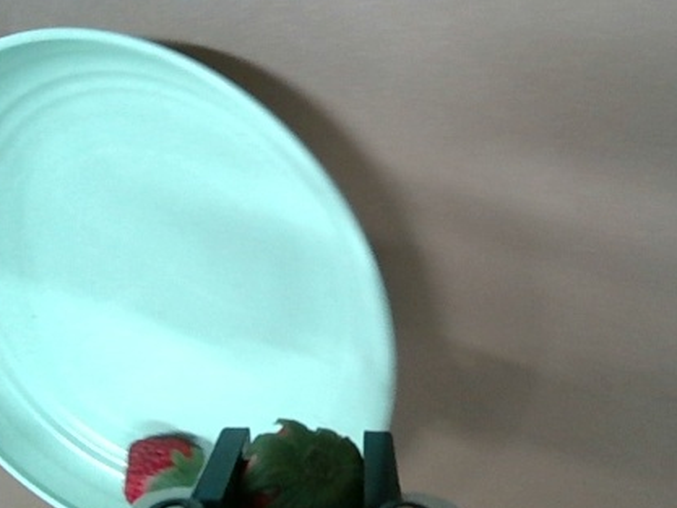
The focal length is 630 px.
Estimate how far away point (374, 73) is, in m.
0.187
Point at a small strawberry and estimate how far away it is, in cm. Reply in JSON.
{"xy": [164, 460], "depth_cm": 24.1}
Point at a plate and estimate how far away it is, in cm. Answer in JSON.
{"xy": [129, 262], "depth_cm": 23.5}
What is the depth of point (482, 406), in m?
0.216
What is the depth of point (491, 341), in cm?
20.6
